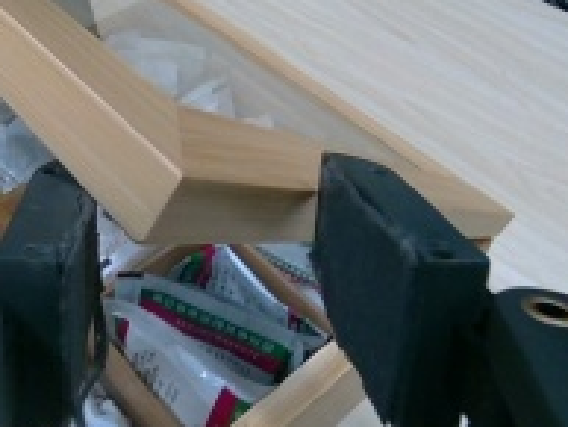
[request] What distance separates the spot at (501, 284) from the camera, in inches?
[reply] Roughly 14.2 in.
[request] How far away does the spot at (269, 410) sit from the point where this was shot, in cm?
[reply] Roughly 22.6 cm.
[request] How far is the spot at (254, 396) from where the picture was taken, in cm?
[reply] Roughly 23.3 cm.
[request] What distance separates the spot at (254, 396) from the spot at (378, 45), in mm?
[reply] Roughly 317 mm.
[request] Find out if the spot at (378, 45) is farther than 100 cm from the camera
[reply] No.
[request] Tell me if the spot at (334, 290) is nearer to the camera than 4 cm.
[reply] No.
